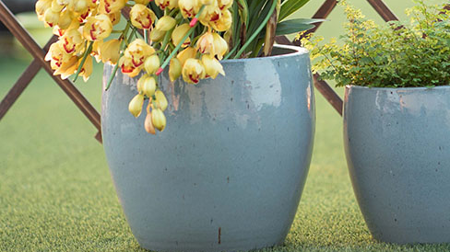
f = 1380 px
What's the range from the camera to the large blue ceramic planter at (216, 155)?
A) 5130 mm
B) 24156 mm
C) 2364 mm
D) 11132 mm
C
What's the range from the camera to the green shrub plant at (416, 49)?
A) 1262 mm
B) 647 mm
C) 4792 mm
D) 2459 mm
D
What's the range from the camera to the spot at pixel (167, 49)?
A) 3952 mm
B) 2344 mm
B
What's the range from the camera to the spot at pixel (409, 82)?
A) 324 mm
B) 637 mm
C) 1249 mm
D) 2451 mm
D
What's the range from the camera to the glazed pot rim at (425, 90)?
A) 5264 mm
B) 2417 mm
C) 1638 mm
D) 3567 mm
B
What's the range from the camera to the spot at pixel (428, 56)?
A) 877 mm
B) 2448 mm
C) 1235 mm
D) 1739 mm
B
